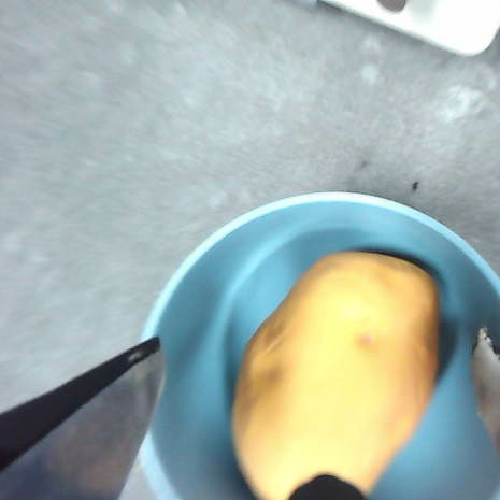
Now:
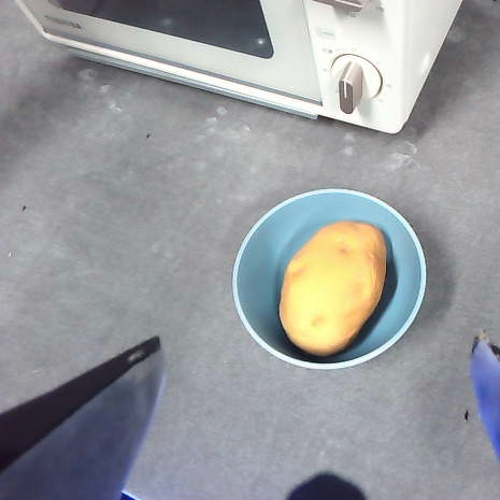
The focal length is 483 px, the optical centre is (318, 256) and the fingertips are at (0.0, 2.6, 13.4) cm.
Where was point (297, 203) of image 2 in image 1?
[270, 213]
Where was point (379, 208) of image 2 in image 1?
[427, 230]
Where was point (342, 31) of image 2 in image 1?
out of view
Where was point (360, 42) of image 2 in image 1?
out of view
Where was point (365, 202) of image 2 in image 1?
[402, 220]
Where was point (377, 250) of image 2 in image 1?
[430, 329]
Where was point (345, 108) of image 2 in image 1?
[388, 2]
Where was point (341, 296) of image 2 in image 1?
[360, 441]
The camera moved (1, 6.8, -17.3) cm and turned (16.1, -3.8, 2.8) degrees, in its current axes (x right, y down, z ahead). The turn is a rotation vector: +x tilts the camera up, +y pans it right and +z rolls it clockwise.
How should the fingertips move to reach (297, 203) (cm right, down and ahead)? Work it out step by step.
Same point in image 1: (270, 213)
Lens distortion: small
With the camera's turn undone = (270, 213) rotated by (-16.1, 3.8, -2.8) degrees = (303, 352)
Shift in y = 352 - 203 = 149 px
Pixels from centre = 352 - 256 = 96 px
Depth = (focal length * move down - pixels from centre * move ahead) / shift = (483 * 6.8 - 96 * (-17.3)) / 149 = (3284.4 - (-1660.8)) / 149 = 4945.2 / 149 = 33.2 cm
Right of the camera = (x - centre x) * depth / focal length = (297 - 318) * 33.2 / 483 = -1.4 cm
Down from the camera = (y - centre y) * depth / focal length = (203 - 256) * 33.2 / 483 = -3.6 cm
From the fingertips = (right, down, depth) - fingertips = (-1.4, -3.6, 33.2) - (0.0, 2.6, 13.4) = (-1.4, -6.2, 19.8) cm
Between the fingers? no
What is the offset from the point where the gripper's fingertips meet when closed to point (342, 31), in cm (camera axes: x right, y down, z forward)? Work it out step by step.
Same point in image 1: out of view, so can't triangulate
Estimated depth ≈ 29.8 cm
Right of the camera = (x - centre x) * depth / focal length = (342 - 318) * 29.8 / 483 = 1.5 cm
Down from the camera = (y - centre y) * depth / focal length = (31 - 256) * 29.8 / 483 = -13.9 cm
From the fingertips = (right, down, depth) - fingertips = (1.5, -13.9, 29.8) - (0.0, 2.6, 13.4) = (1.5, -16.5, 16.4) cm
Between the fingers? no
